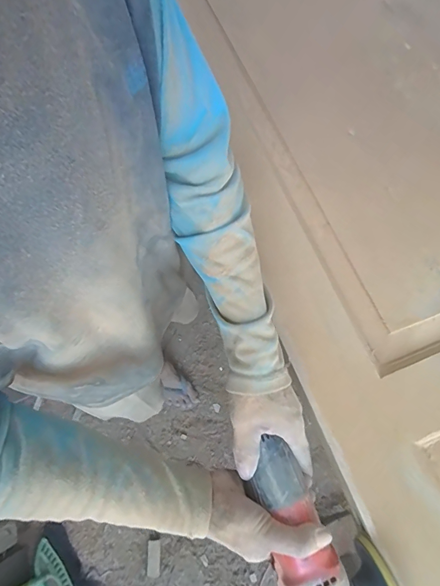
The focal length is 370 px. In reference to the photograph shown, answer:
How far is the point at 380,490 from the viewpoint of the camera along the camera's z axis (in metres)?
0.422

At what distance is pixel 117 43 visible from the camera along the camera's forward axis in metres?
0.217

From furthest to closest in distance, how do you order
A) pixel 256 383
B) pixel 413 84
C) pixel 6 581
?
pixel 6 581, pixel 413 84, pixel 256 383

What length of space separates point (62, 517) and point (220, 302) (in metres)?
0.256

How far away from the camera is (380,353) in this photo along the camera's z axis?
474mm

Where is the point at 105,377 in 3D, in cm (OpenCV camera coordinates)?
(-16.6, 12.2, 54.5)

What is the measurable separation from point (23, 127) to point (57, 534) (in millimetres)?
1290

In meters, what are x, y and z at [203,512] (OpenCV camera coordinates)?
(-0.016, 0.218, 0.374)

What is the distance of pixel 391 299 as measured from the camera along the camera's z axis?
493 millimetres

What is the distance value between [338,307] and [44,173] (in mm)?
376

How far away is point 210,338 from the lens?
1358mm

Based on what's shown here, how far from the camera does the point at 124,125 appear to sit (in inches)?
10.09

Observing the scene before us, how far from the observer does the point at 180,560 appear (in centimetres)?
114.5

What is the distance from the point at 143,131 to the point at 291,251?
28.2 cm

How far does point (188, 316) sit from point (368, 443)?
1.772 feet

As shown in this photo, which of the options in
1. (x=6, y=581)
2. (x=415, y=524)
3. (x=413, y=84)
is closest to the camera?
(x=415, y=524)

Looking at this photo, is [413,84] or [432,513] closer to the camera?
[432,513]

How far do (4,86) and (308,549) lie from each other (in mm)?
435

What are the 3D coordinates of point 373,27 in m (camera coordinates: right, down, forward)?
(0.276, -0.478, 0.666)

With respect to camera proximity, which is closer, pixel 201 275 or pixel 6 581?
pixel 201 275

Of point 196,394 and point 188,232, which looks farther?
point 196,394

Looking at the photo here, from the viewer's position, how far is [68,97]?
7.91 inches

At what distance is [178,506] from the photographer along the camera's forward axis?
373 millimetres
